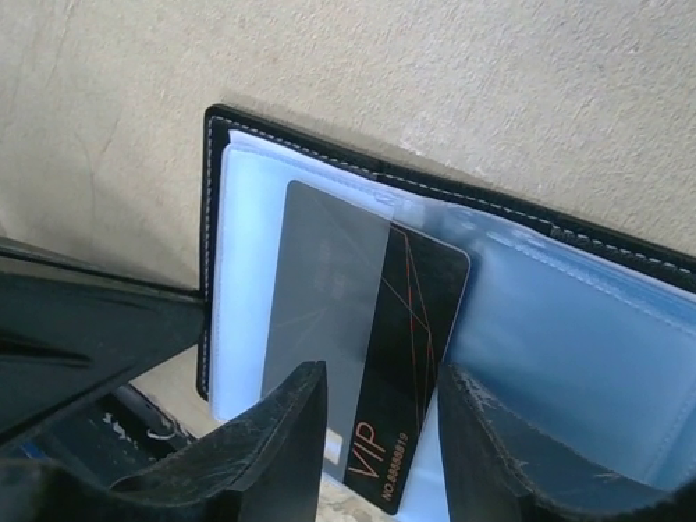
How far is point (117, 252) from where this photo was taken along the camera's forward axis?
8.89 inches

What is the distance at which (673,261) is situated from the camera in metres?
0.120

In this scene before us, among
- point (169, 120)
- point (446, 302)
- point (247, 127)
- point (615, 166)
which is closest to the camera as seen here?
point (615, 166)

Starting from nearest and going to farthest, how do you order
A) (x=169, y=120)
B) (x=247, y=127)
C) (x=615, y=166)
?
1. (x=615, y=166)
2. (x=247, y=127)
3. (x=169, y=120)

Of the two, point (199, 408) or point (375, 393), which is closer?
point (375, 393)

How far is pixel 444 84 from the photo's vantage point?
0.138 metres

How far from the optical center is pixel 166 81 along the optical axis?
0.610ft

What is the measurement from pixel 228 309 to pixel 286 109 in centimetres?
6.3

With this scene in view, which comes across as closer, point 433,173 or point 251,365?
point 433,173

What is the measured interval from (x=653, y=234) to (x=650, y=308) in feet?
0.052

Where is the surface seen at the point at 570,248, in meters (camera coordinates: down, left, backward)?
(-0.003, -0.049, -0.130)

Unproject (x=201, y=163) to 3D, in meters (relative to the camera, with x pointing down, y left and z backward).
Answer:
(-0.030, 0.045, -0.188)

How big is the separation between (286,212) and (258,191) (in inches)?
0.43

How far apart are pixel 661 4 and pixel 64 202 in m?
0.209

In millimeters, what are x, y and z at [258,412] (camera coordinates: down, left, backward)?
(26, 15, -104)

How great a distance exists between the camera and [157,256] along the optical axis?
0.214 meters

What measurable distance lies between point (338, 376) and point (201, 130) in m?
0.084

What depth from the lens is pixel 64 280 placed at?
173 mm

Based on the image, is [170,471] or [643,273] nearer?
[170,471]

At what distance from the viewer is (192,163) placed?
0.624 ft

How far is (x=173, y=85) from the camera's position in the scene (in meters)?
0.185

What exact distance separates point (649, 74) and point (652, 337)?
5.5cm

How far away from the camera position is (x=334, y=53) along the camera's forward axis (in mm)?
151
